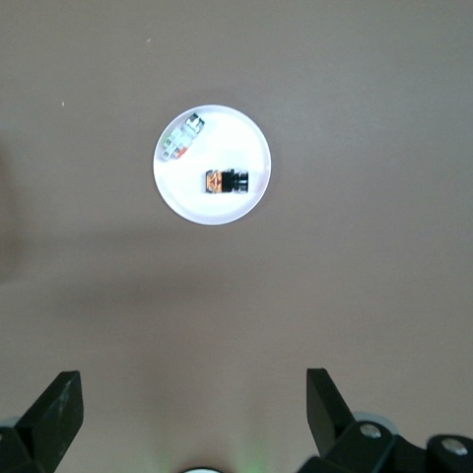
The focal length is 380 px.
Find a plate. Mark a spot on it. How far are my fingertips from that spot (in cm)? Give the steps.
Where the fingertips would meet: at (193, 376), depth ~ 16.4 cm
Plate: at (231, 142), depth ~ 60.4 cm
Forward = object depth - fingertip depth = 60.4 - 16.4 = 44.0 cm
Right of the fingertips ~ 3.0 cm
Down from the fingertips ~ -21.1 cm
Distance = sqrt(forward**2 + right**2 + down**2) = sqrt(44.0**2 + 3.0**2 + (-21.1)**2) = 48.9 cm
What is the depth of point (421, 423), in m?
0.688
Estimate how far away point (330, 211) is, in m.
0.623
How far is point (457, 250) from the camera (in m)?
0.630
